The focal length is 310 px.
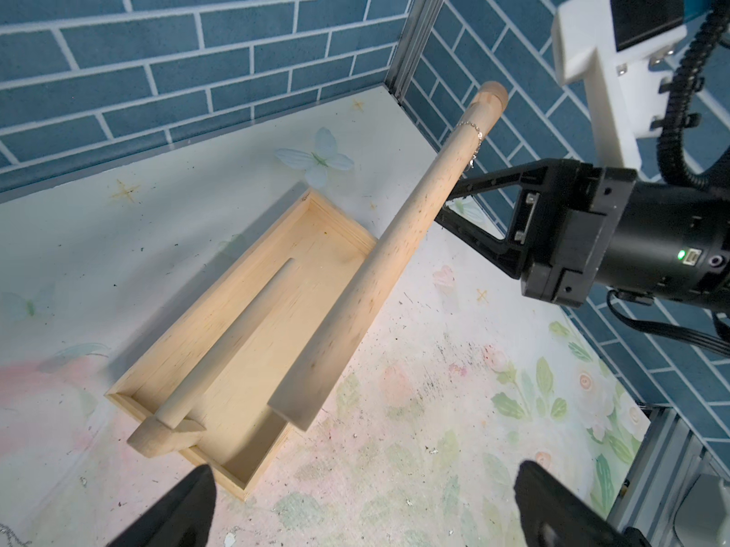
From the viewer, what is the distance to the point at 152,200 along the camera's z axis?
0.371m

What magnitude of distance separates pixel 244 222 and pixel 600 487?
0.588 m

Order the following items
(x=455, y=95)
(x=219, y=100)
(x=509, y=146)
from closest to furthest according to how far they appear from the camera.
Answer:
(x=219, y=100) < (x=509, y=146) < (x=455, y=95)

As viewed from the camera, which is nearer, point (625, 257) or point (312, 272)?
point (625, 257)

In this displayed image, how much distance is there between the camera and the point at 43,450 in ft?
0.844

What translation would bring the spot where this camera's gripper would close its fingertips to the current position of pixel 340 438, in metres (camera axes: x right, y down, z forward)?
(-0.028, 0.116, 0.240)

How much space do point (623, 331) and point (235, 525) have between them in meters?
0.614

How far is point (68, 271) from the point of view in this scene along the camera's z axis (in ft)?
1.040

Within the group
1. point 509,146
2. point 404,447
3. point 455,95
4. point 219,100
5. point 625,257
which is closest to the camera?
point 625,257

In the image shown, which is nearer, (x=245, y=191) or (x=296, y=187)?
(x=245, y=191)

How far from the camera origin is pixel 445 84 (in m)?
0.566

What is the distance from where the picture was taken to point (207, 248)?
0.370 m

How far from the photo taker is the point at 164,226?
1.194 ft

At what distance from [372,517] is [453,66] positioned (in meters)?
0.631

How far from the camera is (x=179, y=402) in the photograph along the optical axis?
0.589 feet

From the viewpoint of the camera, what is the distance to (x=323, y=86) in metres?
0.525

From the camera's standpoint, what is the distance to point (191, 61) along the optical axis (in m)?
0.367

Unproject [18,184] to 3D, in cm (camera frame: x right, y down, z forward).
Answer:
(-38.0, -9.2, 34.3)

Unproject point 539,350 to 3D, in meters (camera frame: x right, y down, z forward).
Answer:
(0.268, 0.113, 0.466)

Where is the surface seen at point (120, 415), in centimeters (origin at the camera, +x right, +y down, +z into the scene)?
(-23.2, 12.6, 28.3)

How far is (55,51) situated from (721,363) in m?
0.849

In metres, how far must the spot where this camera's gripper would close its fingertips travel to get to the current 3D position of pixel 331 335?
0.045

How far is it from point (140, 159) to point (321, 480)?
0.419m

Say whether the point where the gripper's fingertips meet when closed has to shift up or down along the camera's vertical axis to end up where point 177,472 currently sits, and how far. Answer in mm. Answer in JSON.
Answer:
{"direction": "down", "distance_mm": 120}

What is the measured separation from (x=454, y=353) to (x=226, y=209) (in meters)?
0.350

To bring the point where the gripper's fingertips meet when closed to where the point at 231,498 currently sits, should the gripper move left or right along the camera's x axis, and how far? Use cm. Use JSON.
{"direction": "left", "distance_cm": 12.9}

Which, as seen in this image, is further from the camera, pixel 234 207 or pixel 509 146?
pixel 509 146
